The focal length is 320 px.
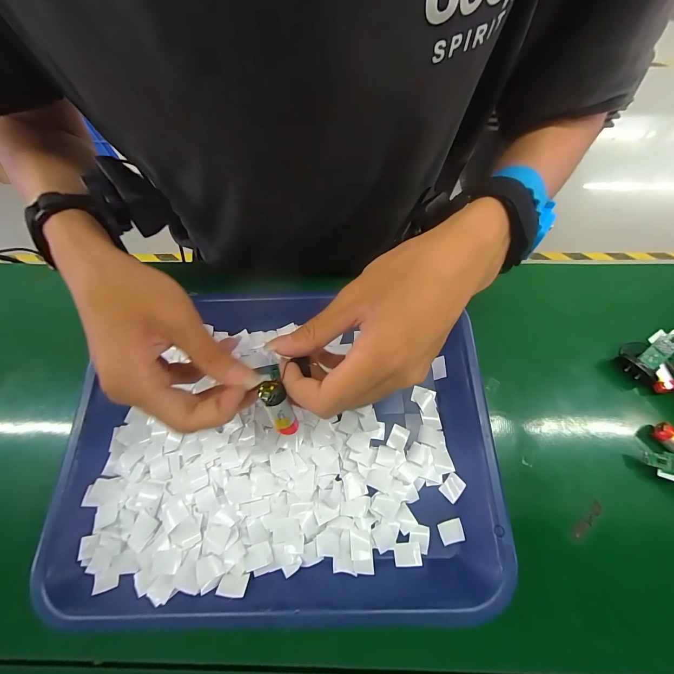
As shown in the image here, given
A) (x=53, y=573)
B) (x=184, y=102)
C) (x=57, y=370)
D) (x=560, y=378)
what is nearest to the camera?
(x=184, y=102)

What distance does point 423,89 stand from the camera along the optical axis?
17.1 centimetres

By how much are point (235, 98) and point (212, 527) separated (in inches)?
11.07

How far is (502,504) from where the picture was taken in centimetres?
23.3

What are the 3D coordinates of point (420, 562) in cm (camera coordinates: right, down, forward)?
(6.3, 17.2, 24.4)

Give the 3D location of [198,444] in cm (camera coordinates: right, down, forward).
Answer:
(-11.7, 9.1, 27.1)

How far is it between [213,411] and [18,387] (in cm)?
27.0

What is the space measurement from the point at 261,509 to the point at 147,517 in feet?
0.30

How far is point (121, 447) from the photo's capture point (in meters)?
0.28

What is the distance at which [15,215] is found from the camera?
1581 millimetres

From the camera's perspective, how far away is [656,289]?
1.317 feet

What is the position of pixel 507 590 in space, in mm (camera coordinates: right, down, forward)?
(113, 169, 213)

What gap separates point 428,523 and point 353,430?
93mm

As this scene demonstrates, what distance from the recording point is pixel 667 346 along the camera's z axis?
0.924 ft

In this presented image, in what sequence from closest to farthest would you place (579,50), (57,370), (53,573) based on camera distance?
(579,50) → (53,573) → (57,370)

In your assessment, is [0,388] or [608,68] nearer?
[608,68]

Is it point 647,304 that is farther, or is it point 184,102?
point 647,304

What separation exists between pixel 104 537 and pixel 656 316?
620 mm

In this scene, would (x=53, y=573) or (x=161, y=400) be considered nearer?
(x=161, y=400)

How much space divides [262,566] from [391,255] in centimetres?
24.1

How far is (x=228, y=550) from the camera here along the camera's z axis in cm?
23.7

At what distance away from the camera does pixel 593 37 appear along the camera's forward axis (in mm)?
183

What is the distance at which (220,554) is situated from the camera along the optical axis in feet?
0.77
